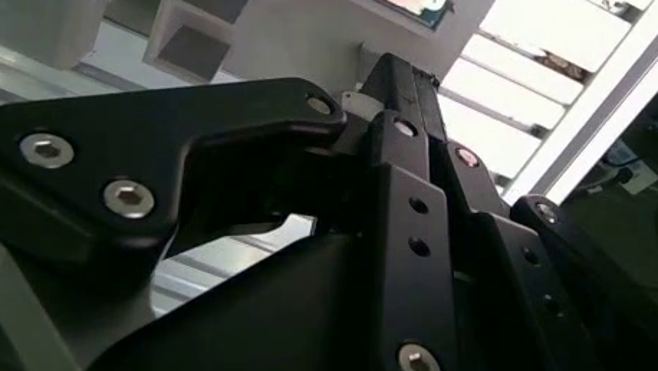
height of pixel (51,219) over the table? Roughly 223 mm
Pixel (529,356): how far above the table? Roughly 224 mm
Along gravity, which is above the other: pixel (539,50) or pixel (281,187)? Pixel (281,187)
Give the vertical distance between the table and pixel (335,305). Roughly 220 mm
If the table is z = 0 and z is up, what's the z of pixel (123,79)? Roughly 0 mm
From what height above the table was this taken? Roughly 270 mm
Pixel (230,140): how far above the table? Roughly 194 mm
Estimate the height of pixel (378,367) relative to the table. Roughly 234 mm
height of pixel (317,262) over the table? Roughly 212 mm
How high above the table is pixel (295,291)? Roughly 219 mm
